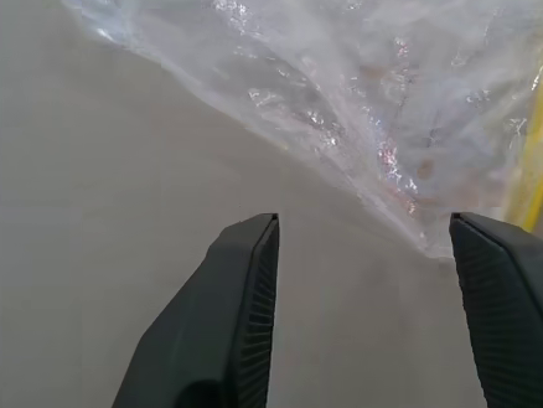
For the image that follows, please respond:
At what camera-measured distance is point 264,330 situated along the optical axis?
72 mm

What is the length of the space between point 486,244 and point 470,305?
0.039 ft

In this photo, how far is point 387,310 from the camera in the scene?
3.66 inches

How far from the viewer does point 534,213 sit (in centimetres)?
11.8

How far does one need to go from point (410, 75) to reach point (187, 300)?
0.363ft

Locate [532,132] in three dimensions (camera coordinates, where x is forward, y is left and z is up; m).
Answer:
(0.133, -0.075, 0.021)

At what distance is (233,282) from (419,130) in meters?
0.092

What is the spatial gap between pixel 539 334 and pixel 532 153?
0.270 feet

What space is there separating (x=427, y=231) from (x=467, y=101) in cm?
4.7

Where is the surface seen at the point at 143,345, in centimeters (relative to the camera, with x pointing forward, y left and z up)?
(6.6, 1.6, -1.8)

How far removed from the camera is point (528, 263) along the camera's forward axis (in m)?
0.069

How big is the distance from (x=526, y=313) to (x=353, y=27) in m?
0.129

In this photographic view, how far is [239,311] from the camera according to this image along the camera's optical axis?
0.067 metres

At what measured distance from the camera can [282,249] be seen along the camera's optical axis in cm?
10.7

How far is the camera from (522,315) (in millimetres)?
65

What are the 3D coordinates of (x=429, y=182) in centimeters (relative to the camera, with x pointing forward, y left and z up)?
(13.5, -4.5, 0.6)

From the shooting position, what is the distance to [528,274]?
2.63 inches

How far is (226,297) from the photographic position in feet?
0.227
